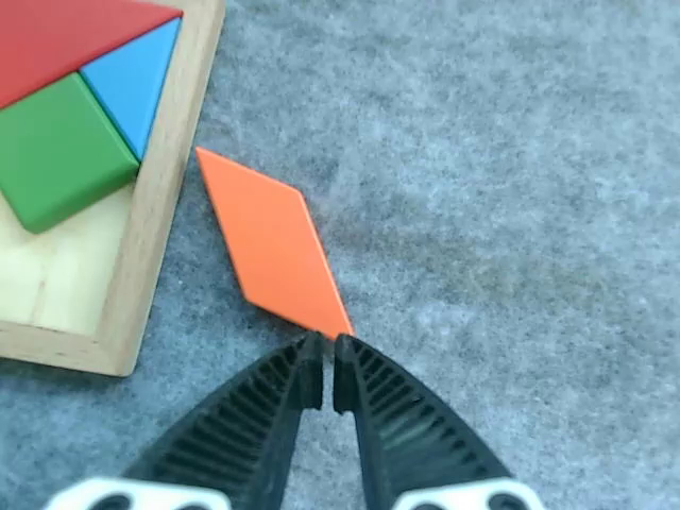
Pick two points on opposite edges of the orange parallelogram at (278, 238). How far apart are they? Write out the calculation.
True size ≈ 2.5 cm
Opposite edges: (229, 257), (314, 226)
Size in pixels = √((314 − 229)² + (257 − 226)²) = 90 px
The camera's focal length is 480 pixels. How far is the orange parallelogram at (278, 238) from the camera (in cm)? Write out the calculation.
Distance = focal length × true size / size in pixels = 480 × 2.5 / 90 = 13.3 cm
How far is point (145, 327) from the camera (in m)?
0.137
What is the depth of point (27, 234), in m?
0.139
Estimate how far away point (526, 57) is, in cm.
16.8
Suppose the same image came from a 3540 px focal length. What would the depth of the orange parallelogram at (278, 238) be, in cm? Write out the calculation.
Distance = focal length × true size / size in pixels = 3540 × 2.5 / 90 = 98.3 cm
